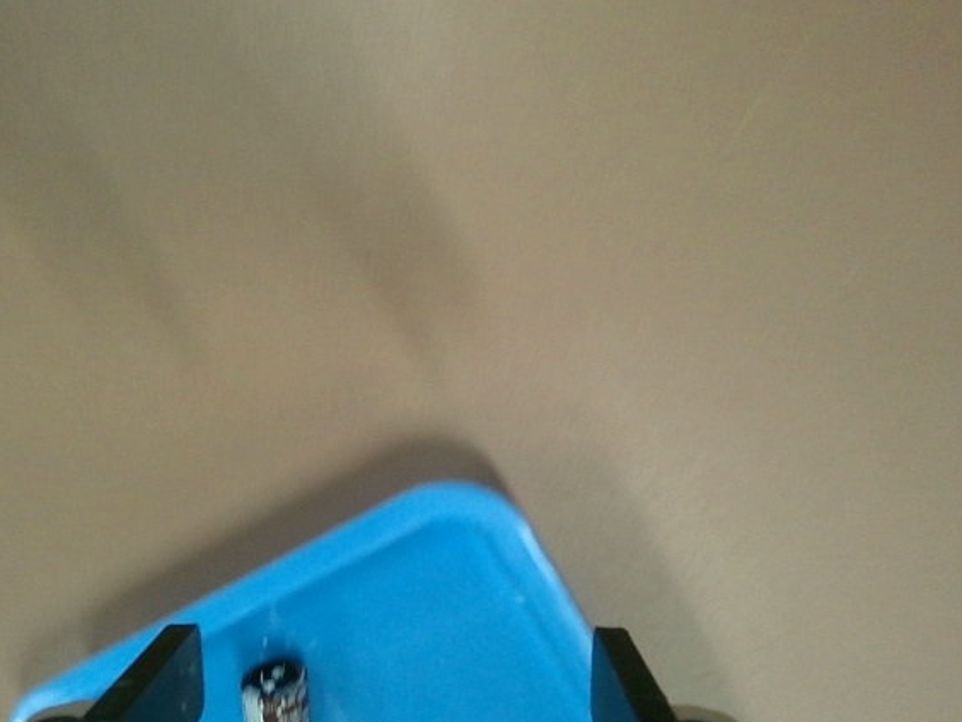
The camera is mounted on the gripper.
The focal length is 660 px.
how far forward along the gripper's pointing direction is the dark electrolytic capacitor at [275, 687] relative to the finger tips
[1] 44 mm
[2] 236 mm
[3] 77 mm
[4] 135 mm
[4] 135 mm
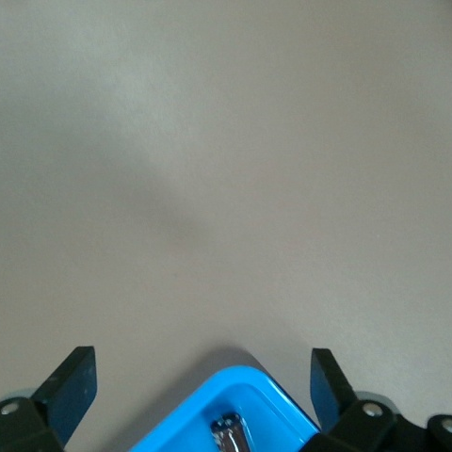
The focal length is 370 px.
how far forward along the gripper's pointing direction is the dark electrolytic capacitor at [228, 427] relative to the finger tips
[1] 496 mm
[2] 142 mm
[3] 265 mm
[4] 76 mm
[2] 142 mm
